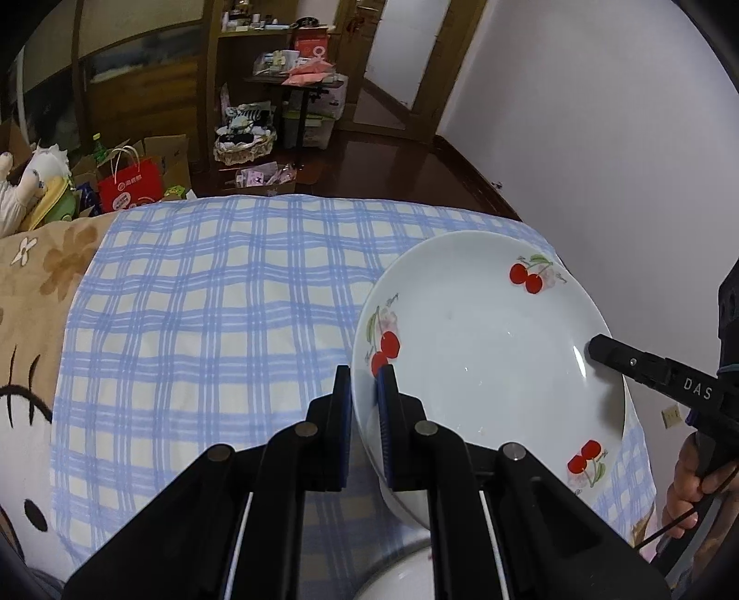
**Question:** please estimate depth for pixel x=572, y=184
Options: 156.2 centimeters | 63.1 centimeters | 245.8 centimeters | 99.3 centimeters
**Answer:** 99.3 centimeters

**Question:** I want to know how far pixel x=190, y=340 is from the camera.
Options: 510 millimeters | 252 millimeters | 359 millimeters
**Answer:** 252 millimeters

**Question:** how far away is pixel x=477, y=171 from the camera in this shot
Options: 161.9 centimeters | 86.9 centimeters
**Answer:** 161.9 centimeters

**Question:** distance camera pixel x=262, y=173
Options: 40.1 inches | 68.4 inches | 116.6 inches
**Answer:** 40.1 inches

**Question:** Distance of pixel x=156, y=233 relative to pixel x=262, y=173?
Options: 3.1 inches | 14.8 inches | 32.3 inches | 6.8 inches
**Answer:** 32.3 inches

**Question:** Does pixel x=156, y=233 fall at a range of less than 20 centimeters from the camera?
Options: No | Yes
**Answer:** No

